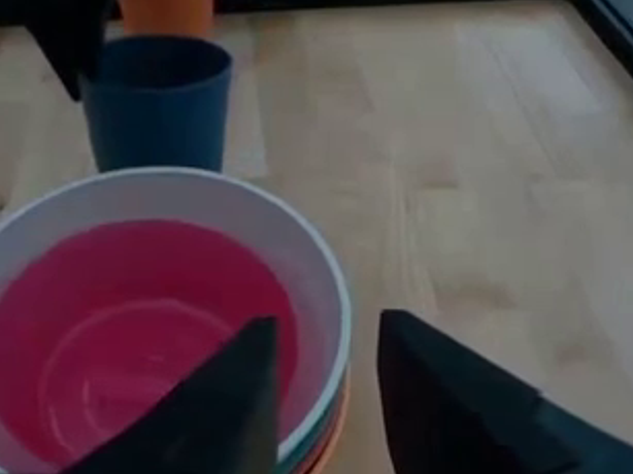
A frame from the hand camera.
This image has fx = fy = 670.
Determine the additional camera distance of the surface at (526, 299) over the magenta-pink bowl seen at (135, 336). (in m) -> 0.094
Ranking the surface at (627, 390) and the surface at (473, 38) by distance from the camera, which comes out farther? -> surface at (473, 38)
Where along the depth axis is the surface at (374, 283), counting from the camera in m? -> 0.398
